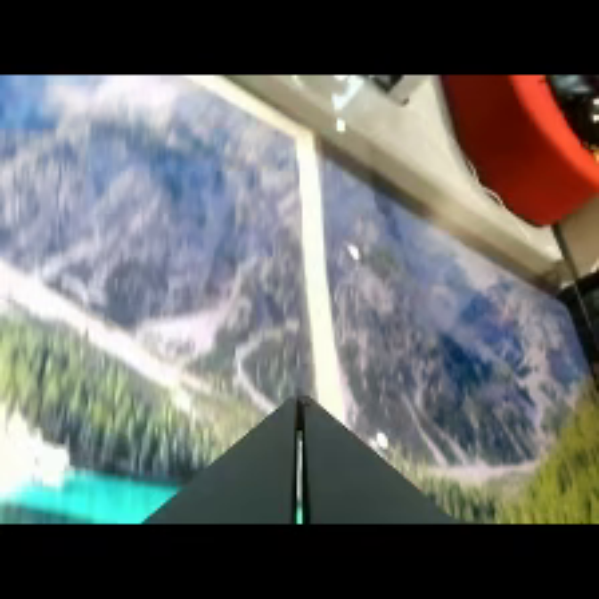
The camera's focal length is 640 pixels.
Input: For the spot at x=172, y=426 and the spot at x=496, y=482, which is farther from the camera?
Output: The farther one is the spot at x=496, y=482.
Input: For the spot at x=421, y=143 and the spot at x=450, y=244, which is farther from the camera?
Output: The farther one is the spot at x=421, y=143.
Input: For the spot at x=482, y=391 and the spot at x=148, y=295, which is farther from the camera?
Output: The farther one is the spot at x=482, y=391.
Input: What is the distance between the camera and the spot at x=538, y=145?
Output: Around 274.9 centimeters.
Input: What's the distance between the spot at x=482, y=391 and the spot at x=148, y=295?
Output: The distance is about 48.5 centimeters.
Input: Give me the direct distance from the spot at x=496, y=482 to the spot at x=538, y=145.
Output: Estimated: 235.3 centimeters.
